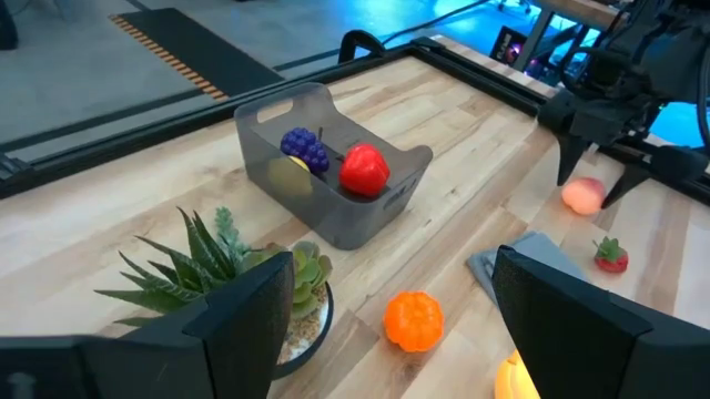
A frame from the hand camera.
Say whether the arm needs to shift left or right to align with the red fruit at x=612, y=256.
Right
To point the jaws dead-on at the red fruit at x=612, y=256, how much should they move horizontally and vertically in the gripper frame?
Right 284 mm, down 144 mm
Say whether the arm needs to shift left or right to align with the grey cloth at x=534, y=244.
Right
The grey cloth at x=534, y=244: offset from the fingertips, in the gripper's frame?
Right 195 mm, down 134 mm, forward 282 mm
